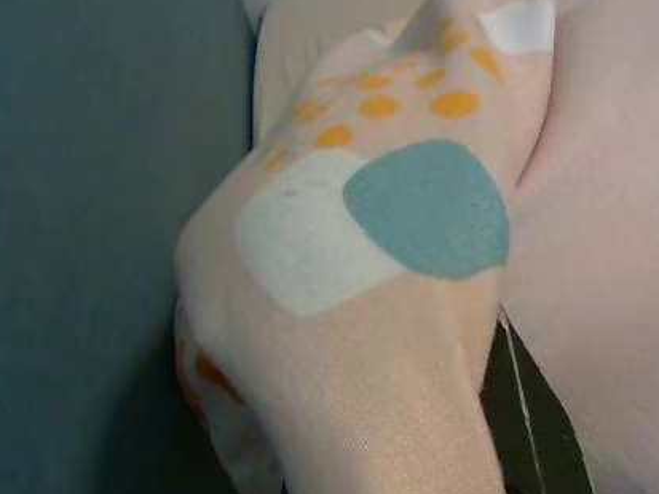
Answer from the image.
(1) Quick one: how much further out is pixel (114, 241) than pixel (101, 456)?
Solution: About 5.2 centimetres
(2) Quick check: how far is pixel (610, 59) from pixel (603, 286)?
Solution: About 4.9 centimetres
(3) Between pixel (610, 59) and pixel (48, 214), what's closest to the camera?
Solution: Pixel (610, 59)
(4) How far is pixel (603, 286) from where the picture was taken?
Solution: About 10.0 centimetres
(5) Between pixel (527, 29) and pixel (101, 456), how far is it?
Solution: About 29.8 centimetres
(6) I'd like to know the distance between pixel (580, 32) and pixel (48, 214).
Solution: About 27.6 centimetres
